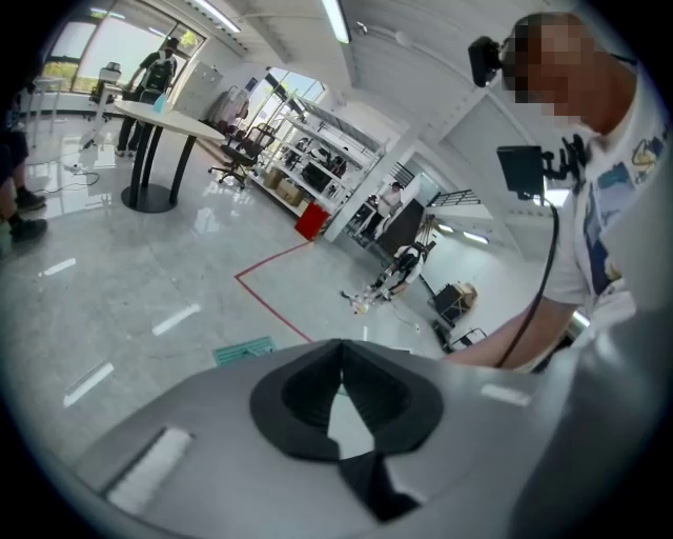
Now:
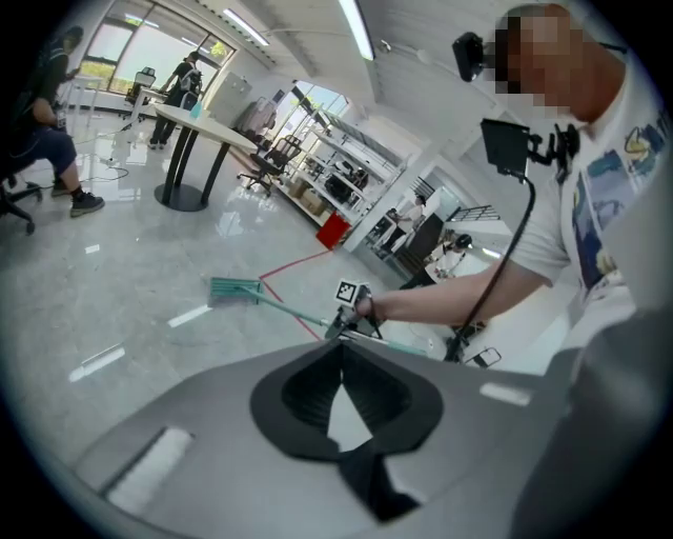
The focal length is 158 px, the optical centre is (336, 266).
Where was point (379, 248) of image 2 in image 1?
[360, 236]
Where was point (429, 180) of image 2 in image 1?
[409, 166]
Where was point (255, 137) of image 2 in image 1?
[227, 128]
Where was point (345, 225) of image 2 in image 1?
[324, 215]
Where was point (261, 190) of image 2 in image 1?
[235, 182]
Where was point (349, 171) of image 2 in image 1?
[326, 158]
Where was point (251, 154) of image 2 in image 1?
[222, 145]
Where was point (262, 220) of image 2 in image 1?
[237, 215]
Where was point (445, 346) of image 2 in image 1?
[432, 330]
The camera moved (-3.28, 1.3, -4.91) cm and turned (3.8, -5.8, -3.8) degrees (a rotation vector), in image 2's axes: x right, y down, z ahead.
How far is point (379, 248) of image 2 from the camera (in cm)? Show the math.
In image 1: (360, 236)
Lens distortion: small
Without the rotation = (360, 236) rotated by (-3.8, 5.8, 3.8) degrees = (378, 248)
Shift in x = 378 - 379 = -1 px, too small to triangulate
Depth: about 283.4 cm
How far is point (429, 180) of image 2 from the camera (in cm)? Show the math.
In image 1: (409, 166)
Lens distortion: too large to triangulate
Depth: about 423.6 cm
